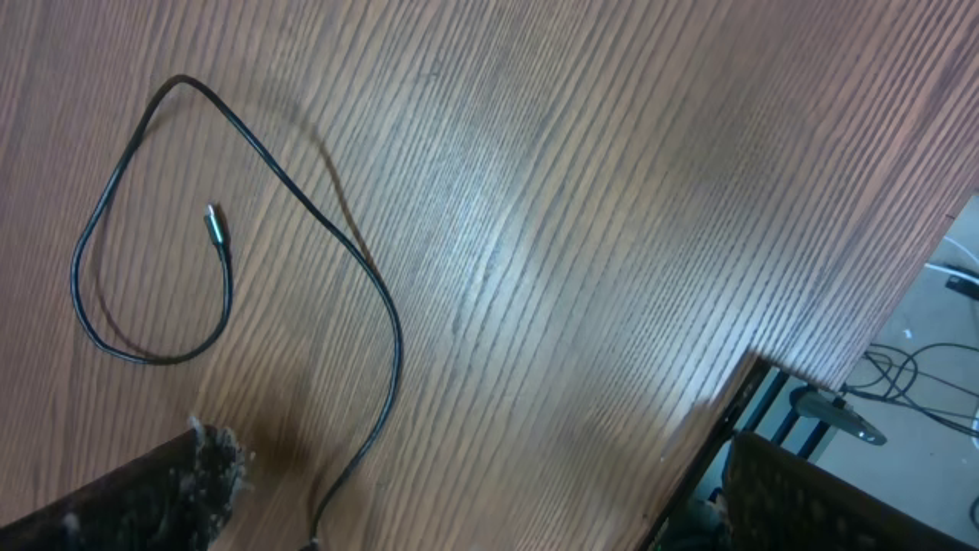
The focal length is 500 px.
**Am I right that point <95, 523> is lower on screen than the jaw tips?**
Yes

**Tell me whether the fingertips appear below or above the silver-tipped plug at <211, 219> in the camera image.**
Below

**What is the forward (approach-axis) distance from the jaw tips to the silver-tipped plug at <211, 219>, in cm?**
28 cm

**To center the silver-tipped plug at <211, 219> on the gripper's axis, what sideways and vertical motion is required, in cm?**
Left by 20 cm / down by 5 cm

